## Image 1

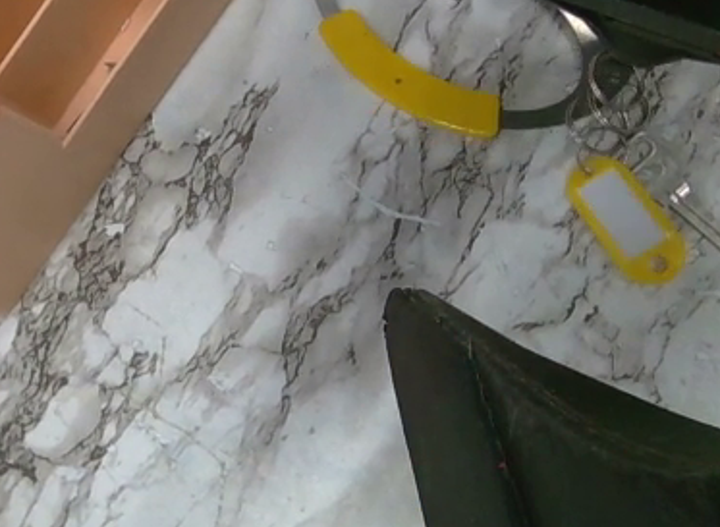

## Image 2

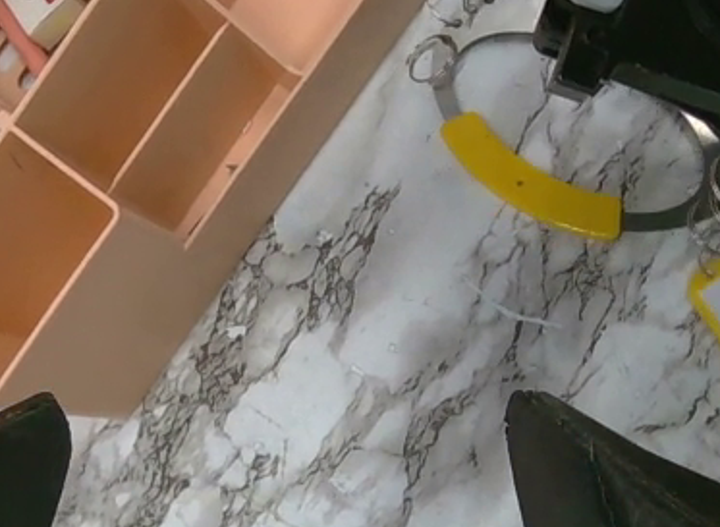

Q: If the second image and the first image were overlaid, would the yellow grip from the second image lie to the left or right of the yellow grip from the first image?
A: right
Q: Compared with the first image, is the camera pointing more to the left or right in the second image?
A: left
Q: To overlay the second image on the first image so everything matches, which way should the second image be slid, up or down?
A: up
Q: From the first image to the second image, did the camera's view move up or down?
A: up
